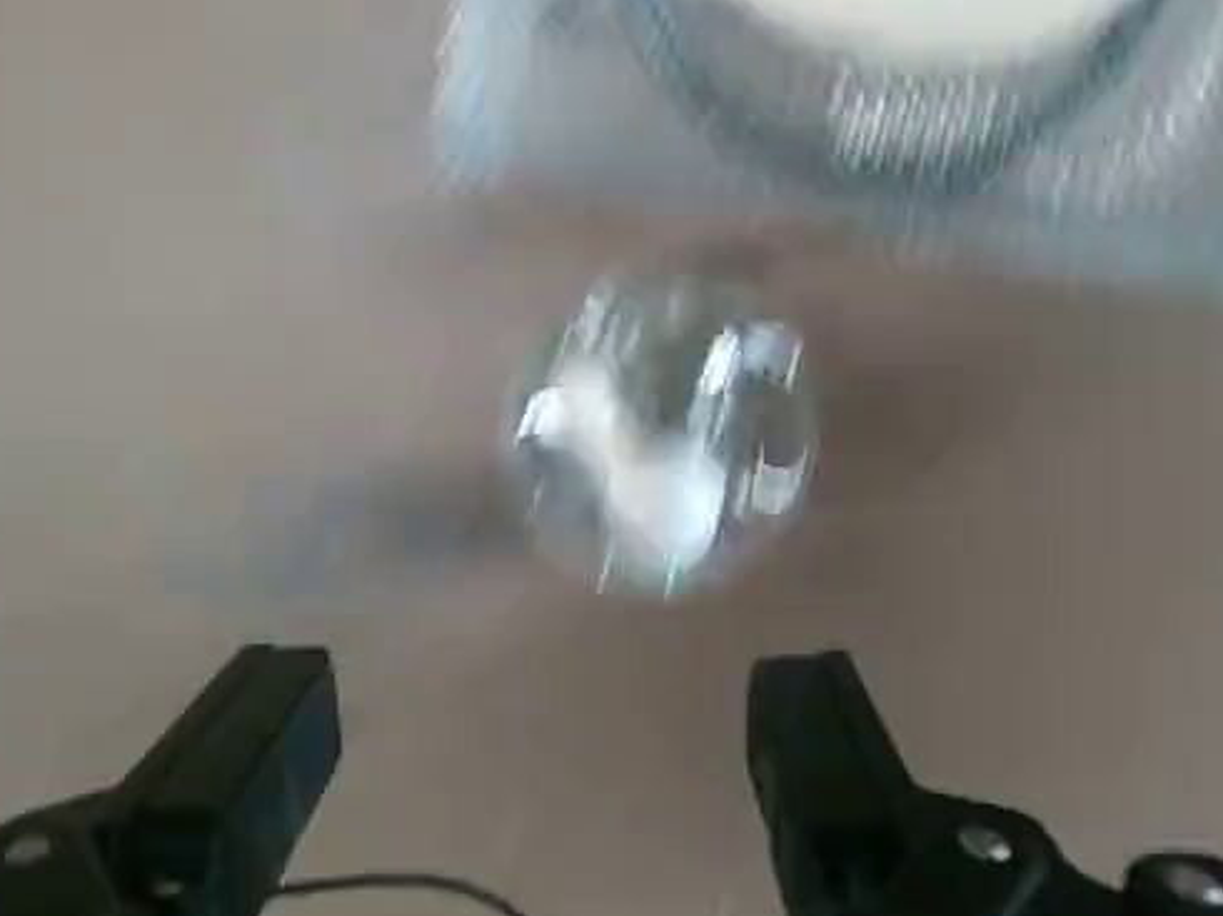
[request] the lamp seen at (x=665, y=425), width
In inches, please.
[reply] 3.5 in
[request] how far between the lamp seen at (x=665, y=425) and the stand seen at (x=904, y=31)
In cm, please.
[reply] 16.1 cm
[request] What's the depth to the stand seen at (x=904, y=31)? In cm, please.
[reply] 13.5 cm
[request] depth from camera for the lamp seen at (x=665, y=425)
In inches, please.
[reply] 11.0 in
